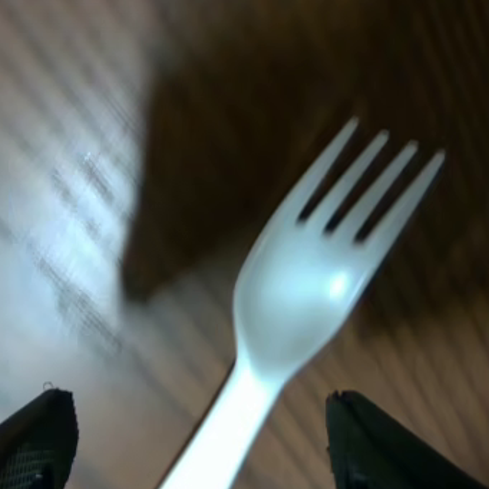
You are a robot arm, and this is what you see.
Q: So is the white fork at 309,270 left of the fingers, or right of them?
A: Right for the white fork at 309,270.
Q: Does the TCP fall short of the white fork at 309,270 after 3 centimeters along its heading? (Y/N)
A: N
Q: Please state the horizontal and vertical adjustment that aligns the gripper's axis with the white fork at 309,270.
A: Move 2.5 centimeters right and 2.5 centimeters up.
